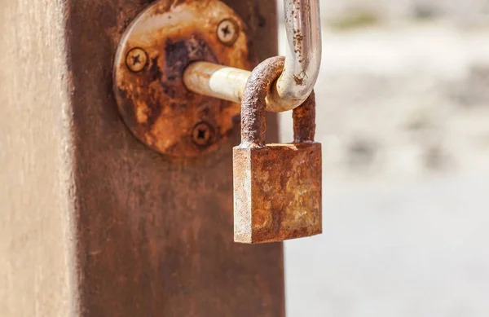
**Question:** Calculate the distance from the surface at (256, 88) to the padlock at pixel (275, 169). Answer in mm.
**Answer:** Roughly 33 mm.

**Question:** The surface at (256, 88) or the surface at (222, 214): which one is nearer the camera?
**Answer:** The surface at (256, 88).

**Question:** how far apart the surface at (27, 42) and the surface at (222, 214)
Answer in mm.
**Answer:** Roughly 117 mm.

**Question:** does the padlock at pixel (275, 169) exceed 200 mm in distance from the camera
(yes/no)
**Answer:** Yes.

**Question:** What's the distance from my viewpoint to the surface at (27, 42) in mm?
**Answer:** Roughly 534 mm.

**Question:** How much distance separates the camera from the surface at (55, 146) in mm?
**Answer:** Roughly 524 mm.

